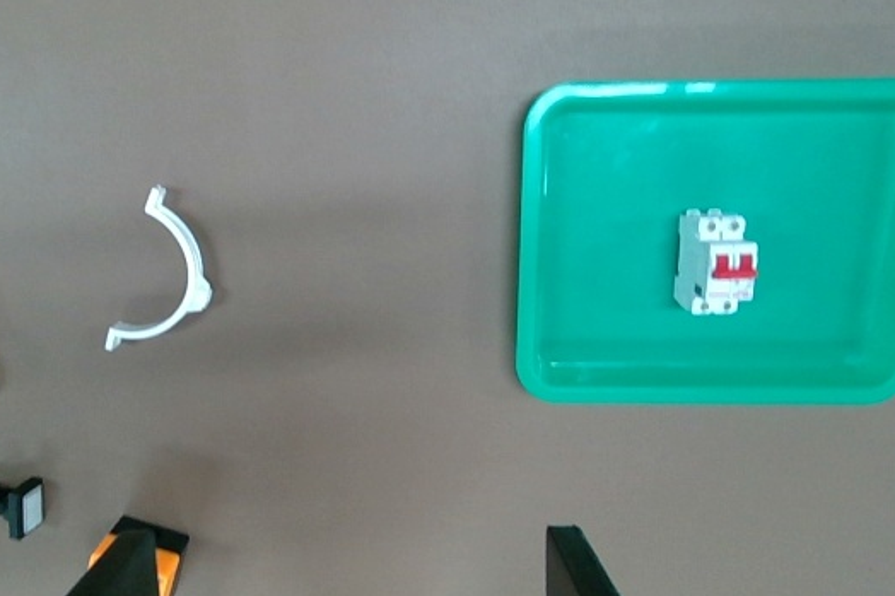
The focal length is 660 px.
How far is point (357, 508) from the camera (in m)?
0.633
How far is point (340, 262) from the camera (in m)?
0.574
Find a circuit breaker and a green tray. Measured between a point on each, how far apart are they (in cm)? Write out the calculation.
Circuit breaker: pixel (716, 265), depth ≈ 49.1 cm
Green tray: pixel (562, 229), depth ≈ 55.8 cm
Difference across the image ≈ 10.4 cm
Depth difference = 55.8 - 49.1 = 6.7 cm
Total distance = √(difference across the image² + depth difference²) = √(10.4² + 6.7²) = 12.4 cm
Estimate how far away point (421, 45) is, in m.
0.527
